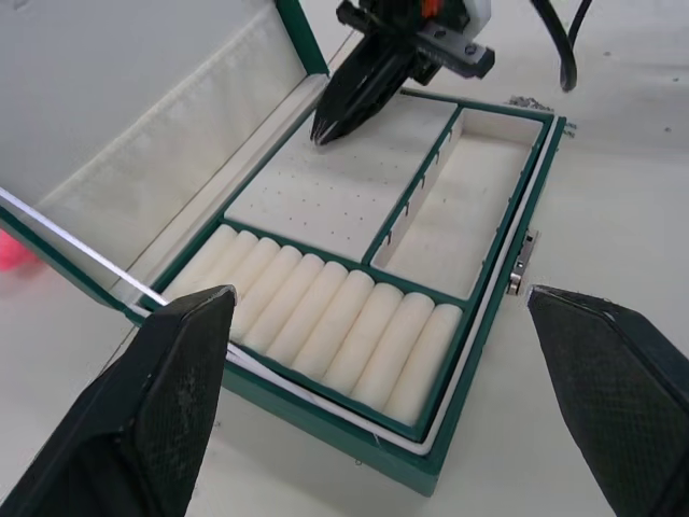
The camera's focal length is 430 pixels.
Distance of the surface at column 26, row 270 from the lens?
0.331 metres
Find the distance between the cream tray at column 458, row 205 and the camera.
0.243 metres
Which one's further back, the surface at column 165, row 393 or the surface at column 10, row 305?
the surface at column 10, row 305
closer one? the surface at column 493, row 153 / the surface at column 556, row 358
the surface at column 556, row 358
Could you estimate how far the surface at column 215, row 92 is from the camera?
0.266 metres
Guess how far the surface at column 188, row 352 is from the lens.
0.071 metres
